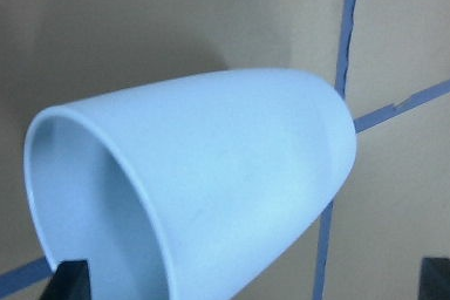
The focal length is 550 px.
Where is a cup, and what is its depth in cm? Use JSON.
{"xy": [179, 183], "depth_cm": 14.5}
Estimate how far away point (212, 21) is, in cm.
22.0
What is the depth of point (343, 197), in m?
0.33
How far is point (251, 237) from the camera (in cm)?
16.3
